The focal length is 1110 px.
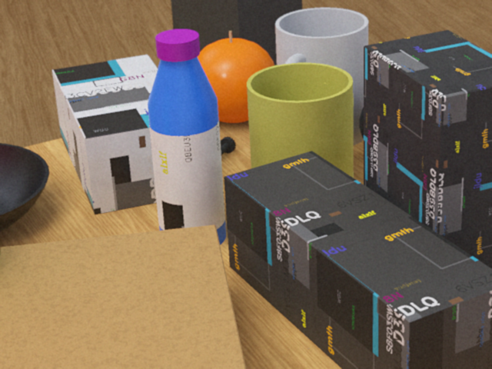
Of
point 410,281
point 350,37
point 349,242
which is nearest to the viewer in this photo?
point 410,281

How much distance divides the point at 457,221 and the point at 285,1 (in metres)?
1.570

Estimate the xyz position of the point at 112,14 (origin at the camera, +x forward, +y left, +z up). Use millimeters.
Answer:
(3690, 444, 566)

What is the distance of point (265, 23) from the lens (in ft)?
7.275

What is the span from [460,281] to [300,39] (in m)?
0.349

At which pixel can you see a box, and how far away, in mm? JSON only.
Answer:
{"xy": [432, 134], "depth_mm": 665}

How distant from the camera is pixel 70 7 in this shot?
12.401 feet

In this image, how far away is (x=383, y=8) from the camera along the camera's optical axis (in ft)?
11.841

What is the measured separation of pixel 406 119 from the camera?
692mm

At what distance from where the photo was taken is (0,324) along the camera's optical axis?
2.123ft

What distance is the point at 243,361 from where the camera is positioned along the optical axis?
603 mm

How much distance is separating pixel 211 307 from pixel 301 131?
21.5 centimetres

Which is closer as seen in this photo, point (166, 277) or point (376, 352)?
point (376, 352)

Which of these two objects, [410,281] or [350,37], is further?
[350,37]

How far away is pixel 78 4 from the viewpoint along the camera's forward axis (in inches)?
149.85

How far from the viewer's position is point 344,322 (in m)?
0.664

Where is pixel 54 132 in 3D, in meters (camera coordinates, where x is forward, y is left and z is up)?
(2.849, 0.492, 0.133)

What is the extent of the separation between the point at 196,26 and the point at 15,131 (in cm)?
58.8
